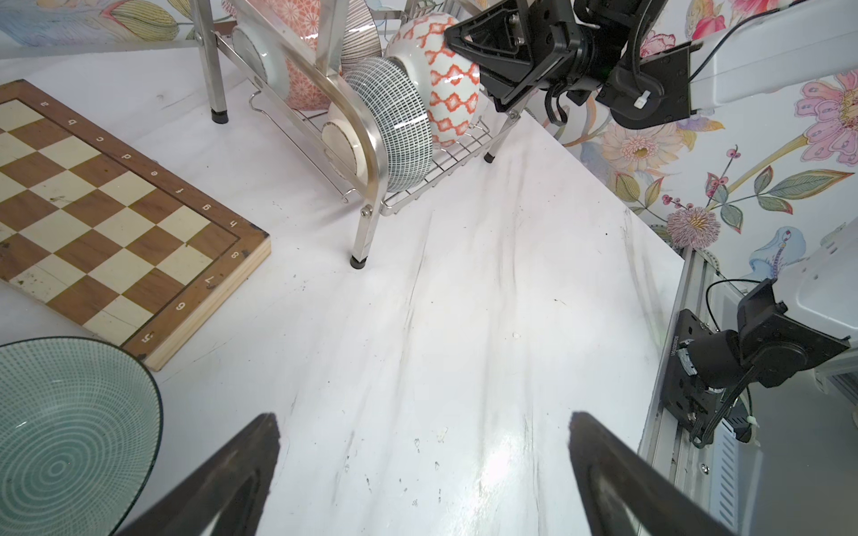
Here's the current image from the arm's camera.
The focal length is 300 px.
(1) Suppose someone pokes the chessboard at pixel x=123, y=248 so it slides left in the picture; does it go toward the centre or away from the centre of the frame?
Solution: Away from the centre
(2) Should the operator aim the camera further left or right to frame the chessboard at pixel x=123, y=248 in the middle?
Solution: Left
